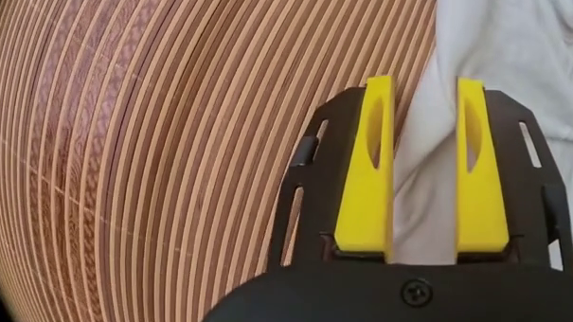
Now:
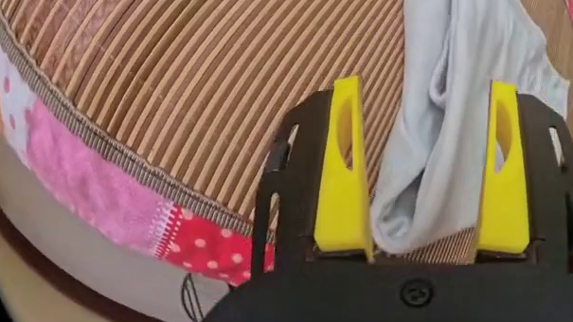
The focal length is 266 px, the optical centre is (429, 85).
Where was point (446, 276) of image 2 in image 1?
on the gripper
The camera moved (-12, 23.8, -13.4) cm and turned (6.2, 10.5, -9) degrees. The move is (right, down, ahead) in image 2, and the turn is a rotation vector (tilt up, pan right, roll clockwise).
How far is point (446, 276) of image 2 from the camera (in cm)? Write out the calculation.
In image 1: it moves with the camera, so can't triangulate
Depth by eye ≈ 4.9 cm
